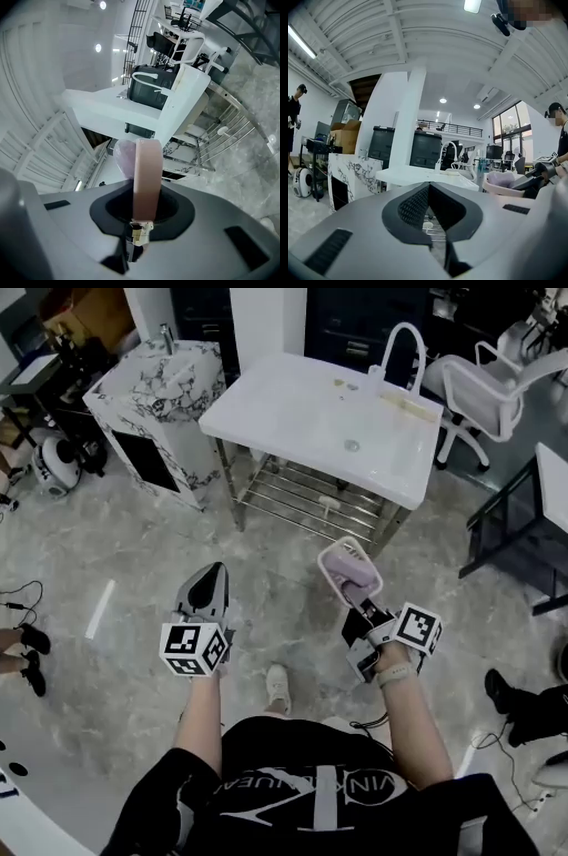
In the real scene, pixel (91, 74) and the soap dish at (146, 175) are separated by 6031 millimetres, point to point.
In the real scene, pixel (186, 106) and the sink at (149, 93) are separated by 907 millimetres, point to point.
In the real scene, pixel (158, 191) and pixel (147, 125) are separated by 1067 millimetres, point to point.
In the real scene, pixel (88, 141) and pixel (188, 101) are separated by 3232 millimetres, point to point.
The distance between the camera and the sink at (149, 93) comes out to 1061 millimetres.
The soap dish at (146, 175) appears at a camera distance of 77 millimetres.
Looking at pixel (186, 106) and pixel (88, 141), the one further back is pixel (88, 141).
